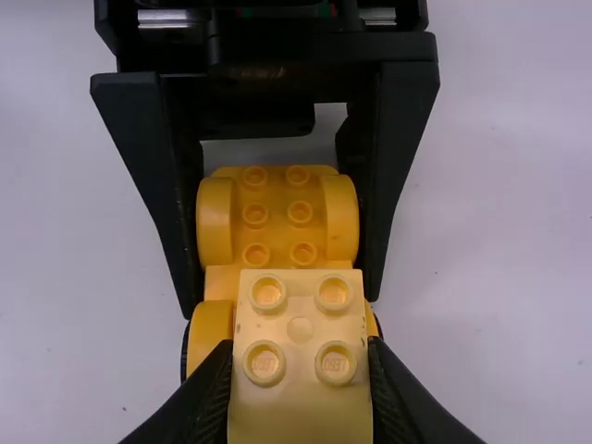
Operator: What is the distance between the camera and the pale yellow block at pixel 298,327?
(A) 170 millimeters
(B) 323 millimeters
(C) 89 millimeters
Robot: (C) 89 millimeters
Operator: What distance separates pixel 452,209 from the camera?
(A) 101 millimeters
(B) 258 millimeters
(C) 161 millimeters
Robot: (C) 161 millimeters
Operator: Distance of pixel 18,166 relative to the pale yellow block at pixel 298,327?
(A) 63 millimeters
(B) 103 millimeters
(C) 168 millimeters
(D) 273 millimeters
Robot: (C) 168 millimeters
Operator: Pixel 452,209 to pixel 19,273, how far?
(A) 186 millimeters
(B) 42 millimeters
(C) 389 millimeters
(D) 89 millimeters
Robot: (A) 186 millimeters
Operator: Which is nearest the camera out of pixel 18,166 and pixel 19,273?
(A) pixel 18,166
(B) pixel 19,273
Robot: (B) pixel 19,273
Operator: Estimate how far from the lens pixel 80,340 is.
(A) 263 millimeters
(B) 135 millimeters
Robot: (B) 135 millimeters
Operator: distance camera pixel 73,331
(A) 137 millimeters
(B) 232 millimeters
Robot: (A) 137 millimeters
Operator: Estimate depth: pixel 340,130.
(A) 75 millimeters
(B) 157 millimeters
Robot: (B) 157 millimeters
